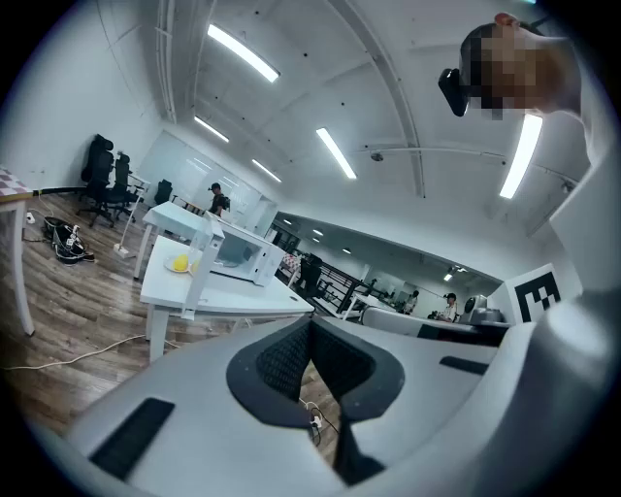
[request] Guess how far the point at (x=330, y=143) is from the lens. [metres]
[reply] around 2.09 metres
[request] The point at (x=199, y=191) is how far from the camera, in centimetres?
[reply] around 407 centimetres
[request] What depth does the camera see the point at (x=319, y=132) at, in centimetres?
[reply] around 196 centimetres
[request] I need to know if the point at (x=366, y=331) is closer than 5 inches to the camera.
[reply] yes
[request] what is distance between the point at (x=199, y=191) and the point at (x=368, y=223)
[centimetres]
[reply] around 536 centimetres
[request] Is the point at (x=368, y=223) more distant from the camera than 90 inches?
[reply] yes
